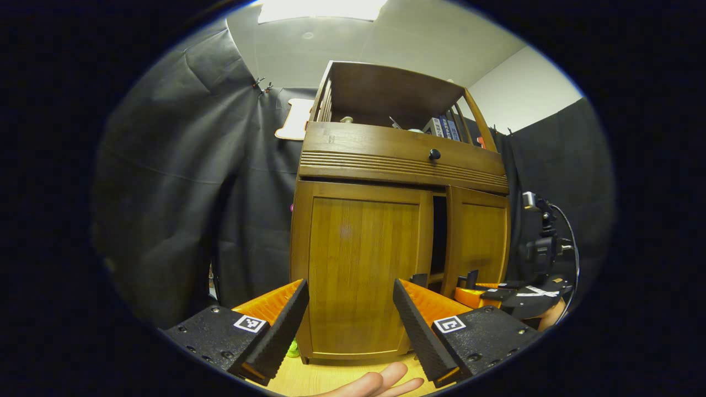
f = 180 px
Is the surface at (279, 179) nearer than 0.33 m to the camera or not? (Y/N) N
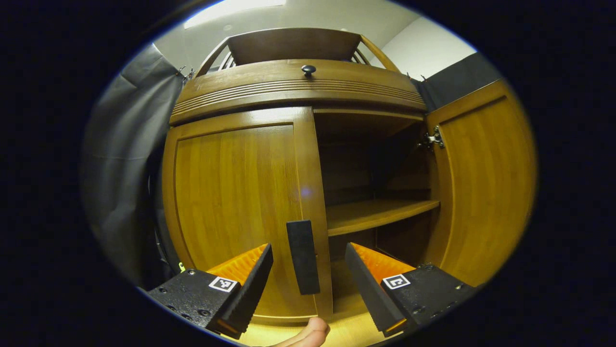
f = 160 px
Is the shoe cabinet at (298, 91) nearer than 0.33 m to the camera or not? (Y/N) Y
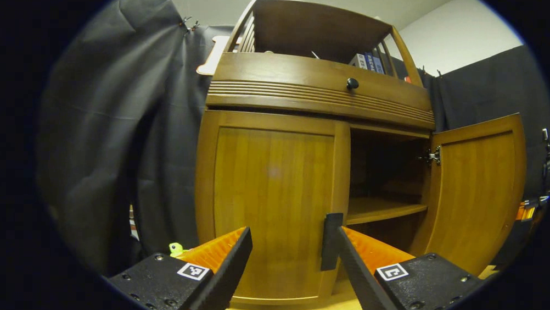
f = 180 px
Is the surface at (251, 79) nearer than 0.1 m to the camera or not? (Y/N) N
